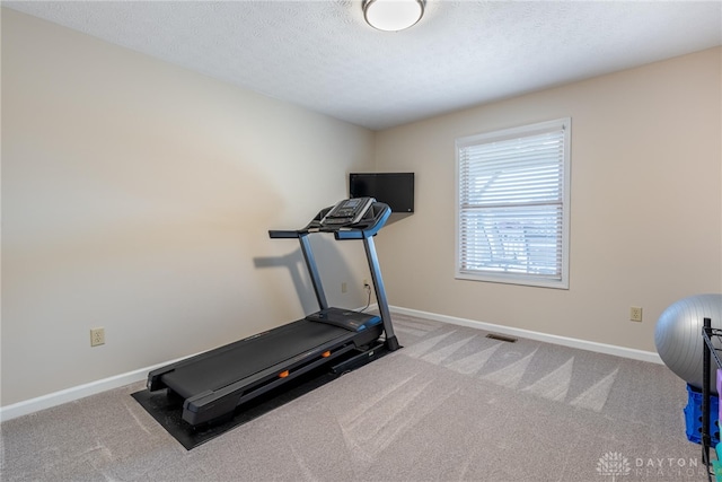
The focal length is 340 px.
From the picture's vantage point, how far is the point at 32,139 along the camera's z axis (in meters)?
2.06

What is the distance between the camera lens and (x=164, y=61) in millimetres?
2596

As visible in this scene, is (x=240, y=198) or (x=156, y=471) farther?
(x=240, y=198)

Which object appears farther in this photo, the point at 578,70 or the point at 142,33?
the point at 578,70

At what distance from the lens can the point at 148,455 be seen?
1.67m

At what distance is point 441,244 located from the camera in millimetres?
3930

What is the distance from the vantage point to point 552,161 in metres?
3.16

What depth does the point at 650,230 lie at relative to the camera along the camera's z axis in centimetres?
268

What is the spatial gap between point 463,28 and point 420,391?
2404 millimetres

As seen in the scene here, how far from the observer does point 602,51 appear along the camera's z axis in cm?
243

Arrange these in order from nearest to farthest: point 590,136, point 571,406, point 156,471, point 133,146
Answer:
point 156,471
point 571,406
point 133,146
point 590,136

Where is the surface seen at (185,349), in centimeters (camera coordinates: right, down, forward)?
(-143, 88, 274)

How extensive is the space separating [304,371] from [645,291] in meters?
2.77

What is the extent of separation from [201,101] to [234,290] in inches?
64.7

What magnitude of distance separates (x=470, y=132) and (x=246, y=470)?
351 cm

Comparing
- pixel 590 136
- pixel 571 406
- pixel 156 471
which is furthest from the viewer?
pixel 590 136

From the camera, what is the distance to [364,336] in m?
2.87

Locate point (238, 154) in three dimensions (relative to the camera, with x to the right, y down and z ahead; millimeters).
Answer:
(-1110, -788, 3051)

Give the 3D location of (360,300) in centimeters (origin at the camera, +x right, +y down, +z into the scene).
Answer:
(-1, 76, 430)

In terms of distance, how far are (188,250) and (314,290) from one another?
132cm

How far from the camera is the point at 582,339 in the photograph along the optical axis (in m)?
3.03

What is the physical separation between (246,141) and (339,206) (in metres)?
1.04

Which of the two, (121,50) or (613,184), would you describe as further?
(613,184)
